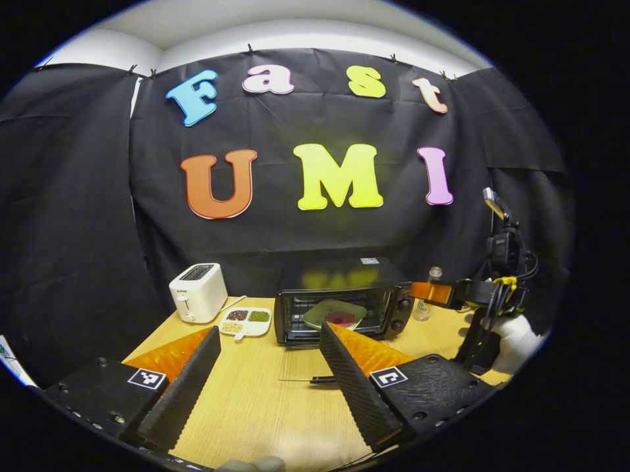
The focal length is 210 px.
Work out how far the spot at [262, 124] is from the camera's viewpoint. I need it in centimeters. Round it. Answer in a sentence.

Looking through the camera, the spot at [262, 124] is about 71 cm away.

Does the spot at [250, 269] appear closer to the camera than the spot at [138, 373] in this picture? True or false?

False

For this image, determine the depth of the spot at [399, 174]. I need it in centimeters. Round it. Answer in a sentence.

The distance from the camera to the spot at [399, 174] is 82 cm.

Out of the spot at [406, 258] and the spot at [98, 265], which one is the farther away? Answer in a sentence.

Comparing the spot at [406, 258] with the spot at [98, 265], the object at greater depth is the spot at [406, 258].

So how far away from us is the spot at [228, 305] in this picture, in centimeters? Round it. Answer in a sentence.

From the lens, the spot at [228, 305] is about 66 cm away.

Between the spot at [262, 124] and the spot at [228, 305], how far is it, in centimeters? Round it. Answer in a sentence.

The spot at [262, 124] lies at a distance from the spot at [228, 305] of about 80 cm.

